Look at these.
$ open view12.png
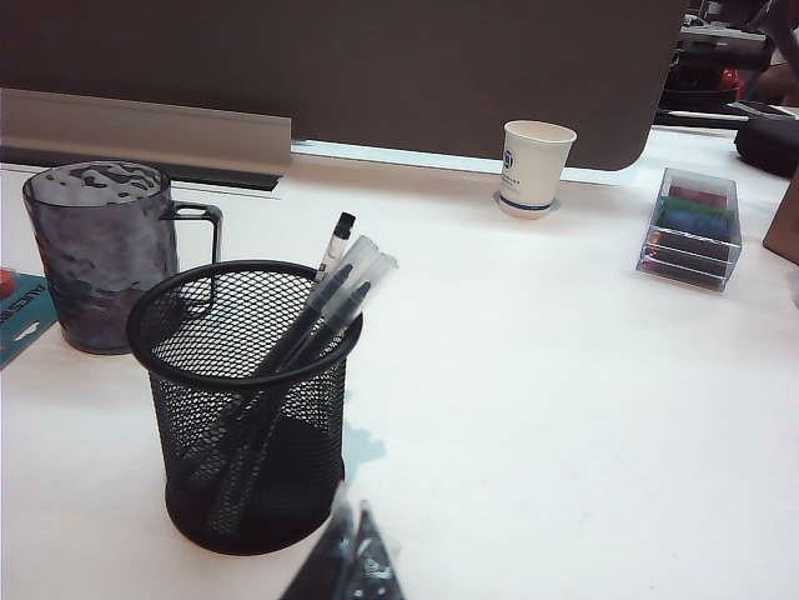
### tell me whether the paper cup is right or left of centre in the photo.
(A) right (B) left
A

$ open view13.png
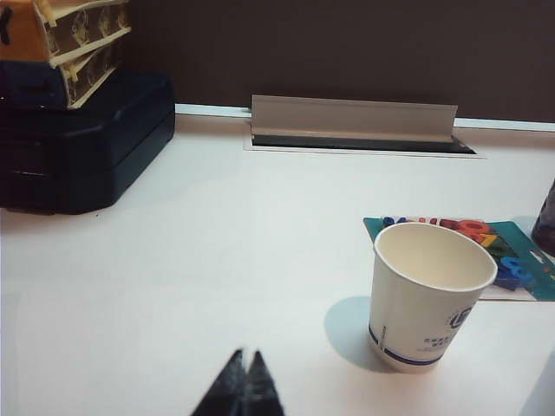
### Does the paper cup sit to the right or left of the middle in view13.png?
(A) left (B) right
B

